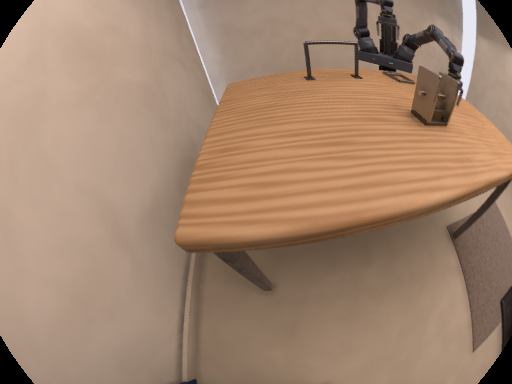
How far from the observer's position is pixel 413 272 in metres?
0.675

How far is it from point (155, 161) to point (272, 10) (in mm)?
2284

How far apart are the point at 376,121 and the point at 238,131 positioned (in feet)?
1.236

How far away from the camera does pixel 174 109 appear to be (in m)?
1.077

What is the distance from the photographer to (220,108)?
59.9 cm

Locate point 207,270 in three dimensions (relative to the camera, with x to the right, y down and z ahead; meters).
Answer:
(-0.308, 0.498, 1.018)

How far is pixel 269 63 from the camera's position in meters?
1.970

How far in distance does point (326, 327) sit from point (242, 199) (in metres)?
0.861

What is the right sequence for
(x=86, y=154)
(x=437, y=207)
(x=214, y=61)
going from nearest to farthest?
(x=437, y=207) < (x=86, y=154) < (x=214, y=61)

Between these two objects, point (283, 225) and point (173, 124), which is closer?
point (283, 225)

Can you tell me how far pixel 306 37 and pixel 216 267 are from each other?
274.5 centimetres

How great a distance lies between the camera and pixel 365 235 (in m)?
0.925

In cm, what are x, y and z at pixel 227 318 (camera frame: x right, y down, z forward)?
(-15.9, 70.6, 80.3)

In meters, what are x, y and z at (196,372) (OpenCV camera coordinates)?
(-0.340, 1.031, 0.587)

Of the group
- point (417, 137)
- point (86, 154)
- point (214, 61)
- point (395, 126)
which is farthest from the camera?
point (214, 61)

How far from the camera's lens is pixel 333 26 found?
1447 mm

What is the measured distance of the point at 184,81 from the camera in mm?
1222

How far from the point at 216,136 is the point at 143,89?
73.4 cm

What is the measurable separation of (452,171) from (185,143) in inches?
56.11

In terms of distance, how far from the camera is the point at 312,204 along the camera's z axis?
0.865 ft

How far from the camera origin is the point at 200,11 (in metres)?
1.315

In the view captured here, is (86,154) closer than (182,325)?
Yes
